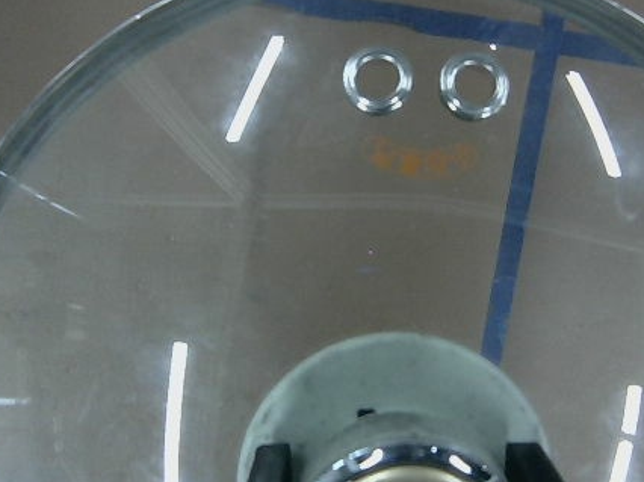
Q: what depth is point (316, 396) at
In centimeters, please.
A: approximately 15.8 cm
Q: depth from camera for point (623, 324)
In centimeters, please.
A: approximately 29.4 cm
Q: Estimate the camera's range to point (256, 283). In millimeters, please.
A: approximately 289 mm
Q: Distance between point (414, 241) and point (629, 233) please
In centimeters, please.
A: approximately 8.8 cm
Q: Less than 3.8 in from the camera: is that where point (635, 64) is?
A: no
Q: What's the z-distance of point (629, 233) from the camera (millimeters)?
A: approximately 284 mm
